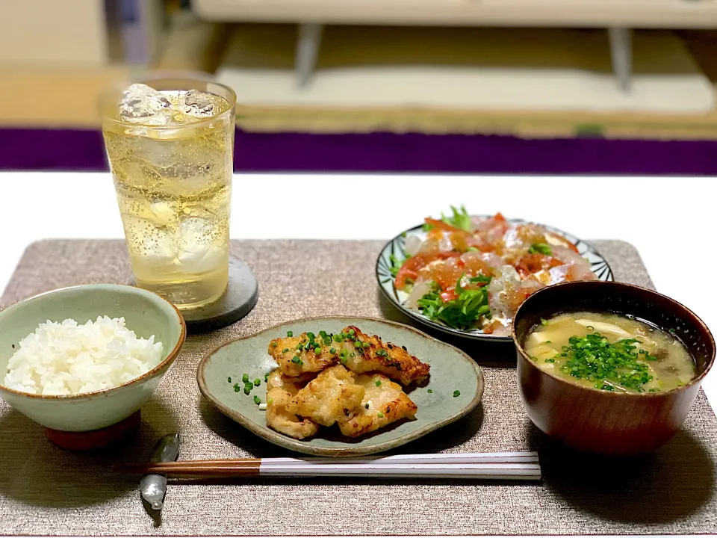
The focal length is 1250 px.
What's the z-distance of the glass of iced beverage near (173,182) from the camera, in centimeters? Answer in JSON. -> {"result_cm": 78.7}
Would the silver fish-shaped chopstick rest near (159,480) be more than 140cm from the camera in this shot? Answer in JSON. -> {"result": false}
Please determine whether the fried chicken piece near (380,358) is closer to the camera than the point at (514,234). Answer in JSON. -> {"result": true}
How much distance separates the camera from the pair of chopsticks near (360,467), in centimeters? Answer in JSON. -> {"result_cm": 69.5}
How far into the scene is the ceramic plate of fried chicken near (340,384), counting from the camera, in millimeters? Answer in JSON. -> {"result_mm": 715}
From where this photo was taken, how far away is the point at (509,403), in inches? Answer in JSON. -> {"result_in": 29.9}
